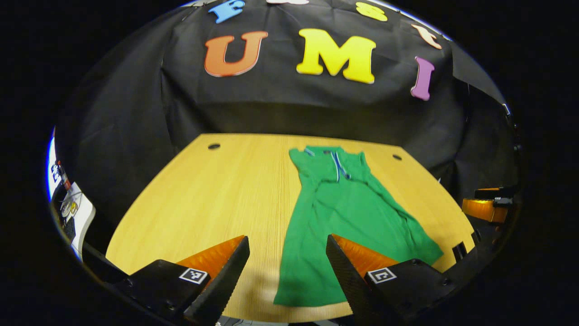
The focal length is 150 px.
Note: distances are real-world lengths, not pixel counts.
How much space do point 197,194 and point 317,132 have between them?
1.840ft

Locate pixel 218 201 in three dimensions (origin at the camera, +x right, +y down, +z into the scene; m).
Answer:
(-0.179, 0.105, 0.331)

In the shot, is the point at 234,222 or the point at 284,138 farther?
the point at 284,138

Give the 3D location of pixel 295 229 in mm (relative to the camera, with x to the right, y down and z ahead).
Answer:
(15, 159, 288)

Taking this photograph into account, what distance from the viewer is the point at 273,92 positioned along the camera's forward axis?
52.7 centimetres

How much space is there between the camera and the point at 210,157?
0.49m

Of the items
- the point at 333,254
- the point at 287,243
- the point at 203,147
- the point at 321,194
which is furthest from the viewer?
the point at 203,147

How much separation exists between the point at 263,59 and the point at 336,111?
0.41 m

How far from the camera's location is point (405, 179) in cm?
43.4

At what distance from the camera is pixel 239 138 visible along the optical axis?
0.63m

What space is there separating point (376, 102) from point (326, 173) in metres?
0.48

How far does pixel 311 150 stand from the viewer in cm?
56.3

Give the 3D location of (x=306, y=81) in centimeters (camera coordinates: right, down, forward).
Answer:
(7.5, -38.9, 50.0)

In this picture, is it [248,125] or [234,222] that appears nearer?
[234,222]

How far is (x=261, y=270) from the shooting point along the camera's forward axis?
0.20 meters

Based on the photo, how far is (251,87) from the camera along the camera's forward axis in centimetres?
50.5

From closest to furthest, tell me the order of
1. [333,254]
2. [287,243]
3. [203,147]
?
1. [333,254]
2. [287,243]
3. [203,147]

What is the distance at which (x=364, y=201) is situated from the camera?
13.90 inches

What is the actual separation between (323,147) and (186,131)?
2.247 ft

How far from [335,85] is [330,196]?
504mm

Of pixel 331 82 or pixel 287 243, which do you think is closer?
pixel 287 243

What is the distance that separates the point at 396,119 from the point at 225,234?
2.879 ft

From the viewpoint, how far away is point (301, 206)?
343mm
